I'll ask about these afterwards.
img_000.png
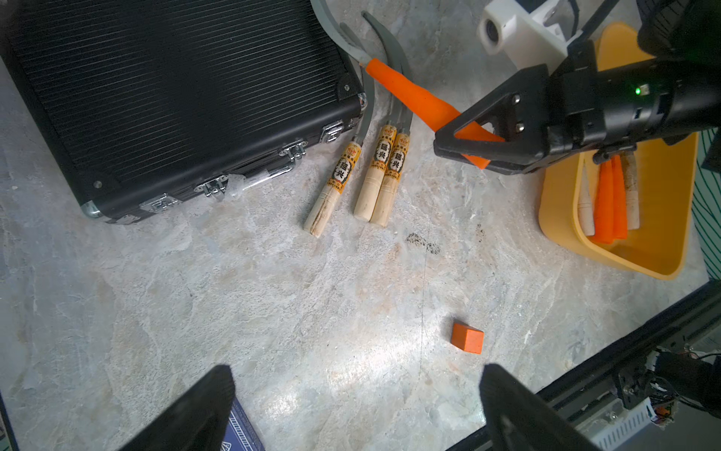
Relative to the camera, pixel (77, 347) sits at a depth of 263 mm.
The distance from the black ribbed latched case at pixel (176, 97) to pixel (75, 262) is 196 mm.
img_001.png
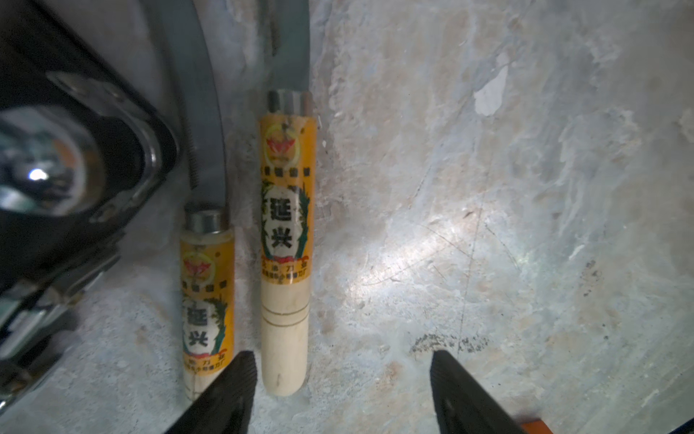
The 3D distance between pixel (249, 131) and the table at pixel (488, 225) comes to 133 mm.
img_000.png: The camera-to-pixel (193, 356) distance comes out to 290 mm.
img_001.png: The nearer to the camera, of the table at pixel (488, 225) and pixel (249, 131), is pixel (249, 131).
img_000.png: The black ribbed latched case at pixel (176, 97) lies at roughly 243 mm from the camera.
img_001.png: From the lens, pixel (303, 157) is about 91 mm away.
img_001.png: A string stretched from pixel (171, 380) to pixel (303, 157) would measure 150 mm.
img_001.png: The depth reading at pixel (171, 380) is 144 mm.
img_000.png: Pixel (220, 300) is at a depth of 300 mm.
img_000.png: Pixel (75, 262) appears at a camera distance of 266 mm.
